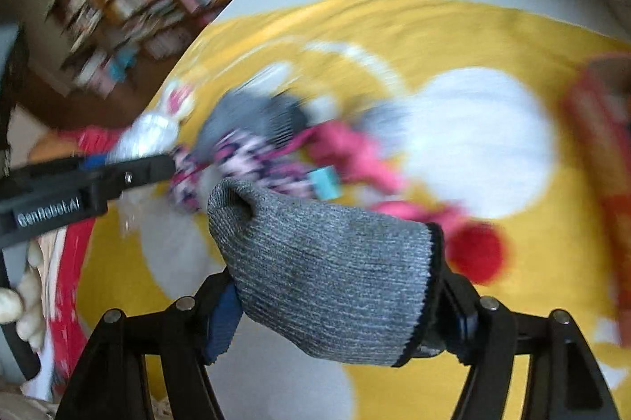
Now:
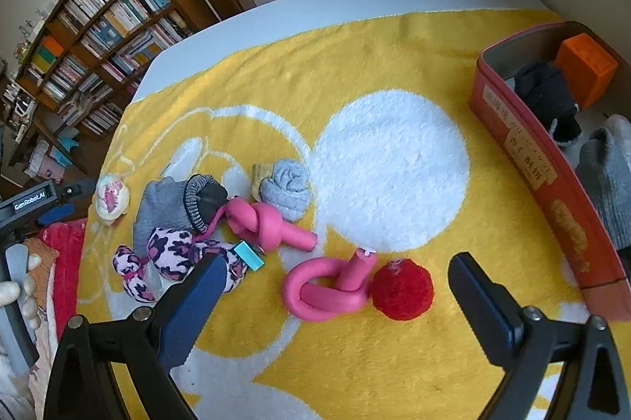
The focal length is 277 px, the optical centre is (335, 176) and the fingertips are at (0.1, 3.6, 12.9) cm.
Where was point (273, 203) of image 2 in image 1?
[366, 138]
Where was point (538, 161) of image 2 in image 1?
[616, 174]
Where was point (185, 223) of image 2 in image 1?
[262, 135]
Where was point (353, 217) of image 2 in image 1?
[441, 174]
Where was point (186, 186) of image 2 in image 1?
[268, 102]
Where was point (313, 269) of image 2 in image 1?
[397, 210]
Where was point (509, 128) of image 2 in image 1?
[596, 136]
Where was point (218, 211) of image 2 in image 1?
[304, 132]
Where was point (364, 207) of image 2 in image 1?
[452, 167]
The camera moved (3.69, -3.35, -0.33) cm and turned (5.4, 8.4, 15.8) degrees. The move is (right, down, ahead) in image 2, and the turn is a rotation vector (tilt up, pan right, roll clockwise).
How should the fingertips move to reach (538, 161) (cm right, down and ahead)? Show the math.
In image 1: (616, 174)
Lens distortion: too large to triangulate
Depth by eye ≈ 15.9 cm
Right of the camera ≈ 14.5 cm
Down from the camera ≈ -1.1 cm
Offset = (right, down, depth) - fingertips = (14.5, -1.1, 15.9) - (0.1, 3.6, 12.9) = (14.4, -4.7, 3.0) cm
Between the fingers? no
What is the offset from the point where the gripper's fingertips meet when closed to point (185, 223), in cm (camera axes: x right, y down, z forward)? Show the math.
In image 1: (262, 135)
Lens distortion: too large to triangulate
Depth by eye ≈ 20.3 cm
Right of the camera ≈ -12.5 cm
Down from the camera ≈ 3.9 cm
Offset = (right, down, depth) - fingertips = (-12.5, 3.9, 20.3) - (0.1, 3.6, 12.9) = (-12.6, 0.3, 7.4) cm
Between the fingers? no
